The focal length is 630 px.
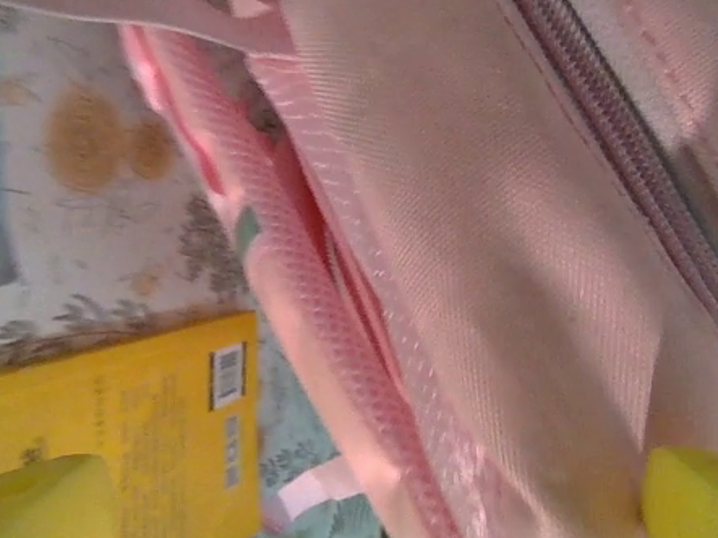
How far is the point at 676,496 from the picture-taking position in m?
0.084

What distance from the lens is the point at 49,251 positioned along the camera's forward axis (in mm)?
264

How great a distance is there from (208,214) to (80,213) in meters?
0.094

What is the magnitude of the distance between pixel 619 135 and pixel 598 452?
5.8 centimetres

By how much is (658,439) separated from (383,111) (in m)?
0.078

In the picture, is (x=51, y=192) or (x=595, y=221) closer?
(x=595, y=221)

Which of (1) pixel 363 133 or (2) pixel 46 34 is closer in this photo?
(1) pixel 363 133

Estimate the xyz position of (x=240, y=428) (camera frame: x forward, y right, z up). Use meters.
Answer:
(0.389, -0.072, -0.097)

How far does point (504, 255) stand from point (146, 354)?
23.6 cm

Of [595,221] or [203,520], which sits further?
[203,520]

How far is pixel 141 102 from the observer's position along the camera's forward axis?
308mm

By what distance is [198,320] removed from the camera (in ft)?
1.197

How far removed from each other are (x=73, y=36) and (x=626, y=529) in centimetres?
27.2

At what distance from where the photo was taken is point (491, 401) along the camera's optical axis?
4.32 inches

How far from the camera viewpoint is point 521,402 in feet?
0.355

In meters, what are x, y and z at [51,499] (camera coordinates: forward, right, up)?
(0.079, -0.038, -0.029)

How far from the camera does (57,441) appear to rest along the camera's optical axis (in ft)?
0.849

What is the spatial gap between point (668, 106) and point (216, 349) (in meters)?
0.294

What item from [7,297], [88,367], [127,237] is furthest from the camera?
[127,237]

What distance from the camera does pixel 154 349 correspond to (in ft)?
1.025

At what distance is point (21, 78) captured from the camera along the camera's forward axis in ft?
0.802

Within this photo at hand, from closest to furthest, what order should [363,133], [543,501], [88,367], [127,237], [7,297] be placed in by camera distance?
[543,501]
[363,133]
[7,297]
[88,367]
[127,237]

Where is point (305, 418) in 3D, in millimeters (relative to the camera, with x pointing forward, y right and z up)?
(511, -43, -120)
